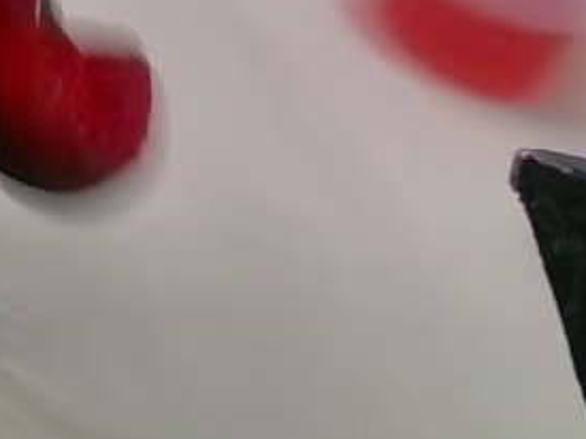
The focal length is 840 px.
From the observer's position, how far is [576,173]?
0.094m

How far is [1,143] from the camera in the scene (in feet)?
0.440

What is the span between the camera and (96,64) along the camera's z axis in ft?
0.433

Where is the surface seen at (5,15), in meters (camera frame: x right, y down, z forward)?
(-0.049, -0.035, 0.137)

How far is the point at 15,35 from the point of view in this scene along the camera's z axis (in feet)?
0.441

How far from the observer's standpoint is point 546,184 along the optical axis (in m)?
0.100

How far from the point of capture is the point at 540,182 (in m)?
0.102

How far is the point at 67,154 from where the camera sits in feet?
0.431

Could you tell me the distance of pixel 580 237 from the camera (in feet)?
0.306

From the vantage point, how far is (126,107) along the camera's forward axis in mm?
133
